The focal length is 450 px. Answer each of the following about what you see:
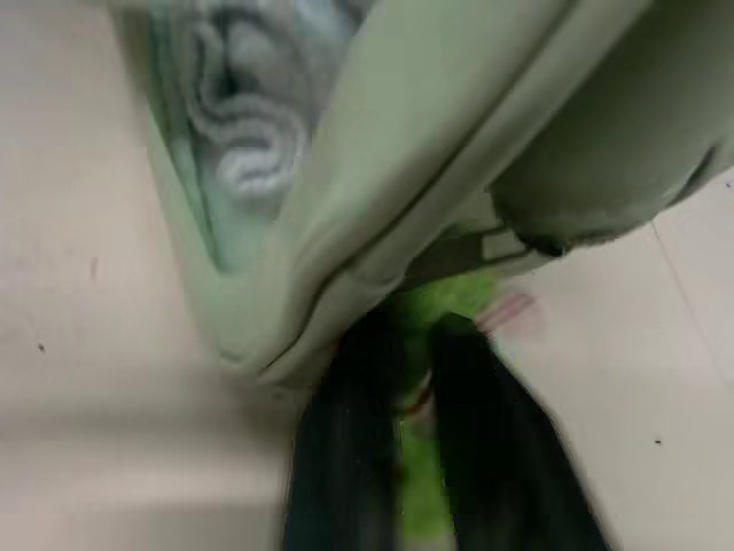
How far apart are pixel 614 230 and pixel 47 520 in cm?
11.8

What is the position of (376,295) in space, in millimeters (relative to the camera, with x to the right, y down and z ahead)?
(2, 3, 68)

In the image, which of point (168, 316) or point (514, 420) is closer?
point (514, 420)

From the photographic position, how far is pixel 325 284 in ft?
0.21

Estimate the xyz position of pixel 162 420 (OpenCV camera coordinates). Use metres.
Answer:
(-0.046, 0.032, 0.103)

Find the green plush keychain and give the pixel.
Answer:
(443, 308)

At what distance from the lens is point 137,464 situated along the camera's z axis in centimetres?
9.8

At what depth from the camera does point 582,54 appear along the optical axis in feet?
0.16

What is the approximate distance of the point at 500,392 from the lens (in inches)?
2.65

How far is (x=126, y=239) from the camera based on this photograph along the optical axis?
115 millimetres

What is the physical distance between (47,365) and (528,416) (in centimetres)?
10.1

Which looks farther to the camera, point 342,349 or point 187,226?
point 187,226

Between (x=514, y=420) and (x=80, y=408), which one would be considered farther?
(x=80, y=408)

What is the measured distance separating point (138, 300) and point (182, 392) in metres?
0.03

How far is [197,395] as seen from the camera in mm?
107

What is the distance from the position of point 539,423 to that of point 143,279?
3.78 inches

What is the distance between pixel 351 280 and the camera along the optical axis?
2.54 inches

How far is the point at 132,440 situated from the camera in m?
0.10
